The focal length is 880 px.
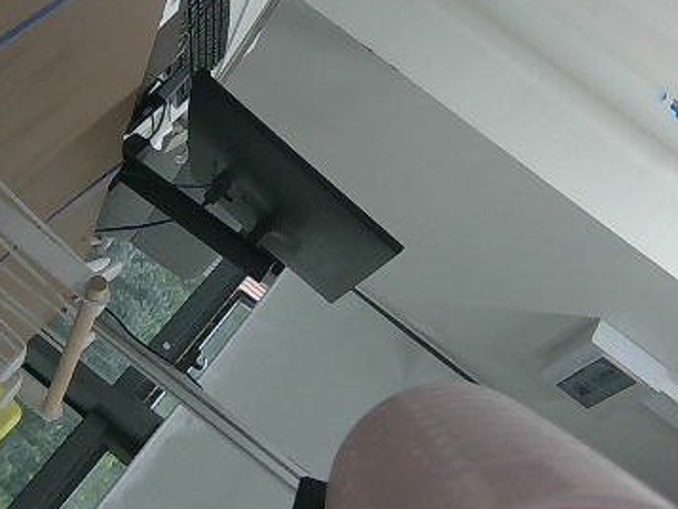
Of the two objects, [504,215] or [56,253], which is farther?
[504,215]

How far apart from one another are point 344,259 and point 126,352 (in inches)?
15.90

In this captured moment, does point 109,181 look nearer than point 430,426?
No

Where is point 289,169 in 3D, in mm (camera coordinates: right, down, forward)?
(-58, -100, 1035)

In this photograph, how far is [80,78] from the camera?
31.23 inches

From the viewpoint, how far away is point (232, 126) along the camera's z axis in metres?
1.048

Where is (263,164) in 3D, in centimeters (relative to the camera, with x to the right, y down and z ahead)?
(-9.3, -11.1, 107.7)

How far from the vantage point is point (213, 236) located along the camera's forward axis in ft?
4.045

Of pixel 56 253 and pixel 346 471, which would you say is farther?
pixel 56 253

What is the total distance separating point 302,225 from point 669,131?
1.684 metres

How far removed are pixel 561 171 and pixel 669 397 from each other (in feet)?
2.486

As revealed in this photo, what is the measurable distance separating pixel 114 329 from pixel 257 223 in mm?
299

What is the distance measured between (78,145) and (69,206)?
13.3 centimetres

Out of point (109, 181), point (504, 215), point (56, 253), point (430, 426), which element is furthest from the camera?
point (504, 215)

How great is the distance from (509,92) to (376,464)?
2.389 metres

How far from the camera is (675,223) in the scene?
2.501m

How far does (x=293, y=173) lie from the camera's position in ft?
3.401

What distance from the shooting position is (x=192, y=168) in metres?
1.321

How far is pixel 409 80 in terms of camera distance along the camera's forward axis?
7.866ft

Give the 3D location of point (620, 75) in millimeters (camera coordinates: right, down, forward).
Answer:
(784, -504, 2513)

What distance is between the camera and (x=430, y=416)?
0.734 feet

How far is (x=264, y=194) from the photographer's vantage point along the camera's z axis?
1.165 meters

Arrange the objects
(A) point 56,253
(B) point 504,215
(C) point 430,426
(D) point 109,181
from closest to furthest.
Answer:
(C) point 430,426 → (A) point 56,253 → (D) point 109,181 → (B) point 504,215
